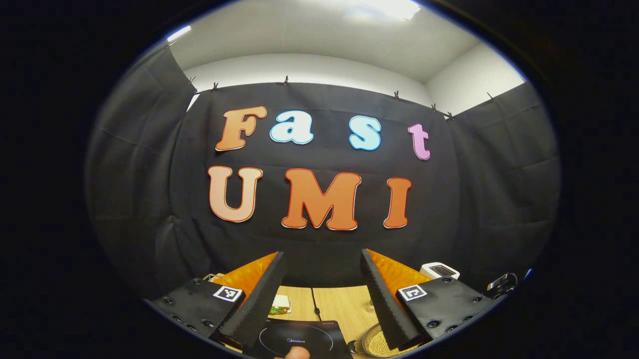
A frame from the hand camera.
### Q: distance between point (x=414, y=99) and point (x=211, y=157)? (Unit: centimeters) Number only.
275.9

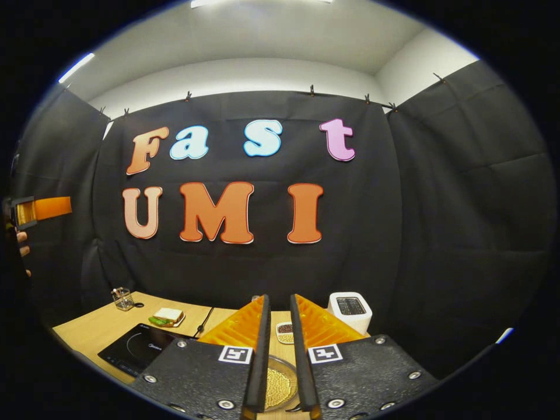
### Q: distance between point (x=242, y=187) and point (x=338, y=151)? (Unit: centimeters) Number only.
53.2

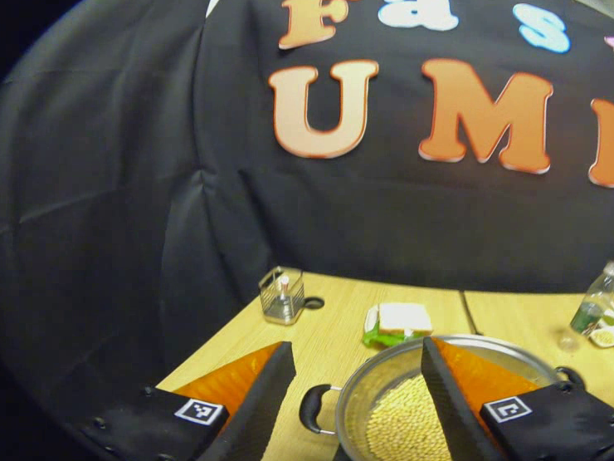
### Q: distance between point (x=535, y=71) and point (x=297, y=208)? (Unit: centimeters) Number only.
82.9

